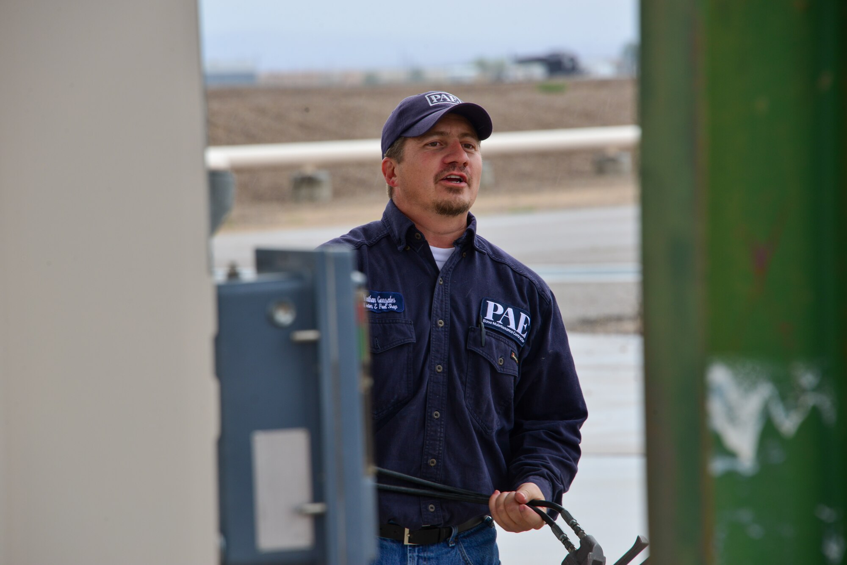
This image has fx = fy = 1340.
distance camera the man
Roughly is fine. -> ~3.0 m
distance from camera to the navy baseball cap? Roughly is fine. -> ~3.2 m
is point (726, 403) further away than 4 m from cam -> no
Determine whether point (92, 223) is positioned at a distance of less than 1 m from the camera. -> no
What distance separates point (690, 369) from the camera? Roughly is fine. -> ~2.0 m
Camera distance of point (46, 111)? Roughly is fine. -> ~2.6 m
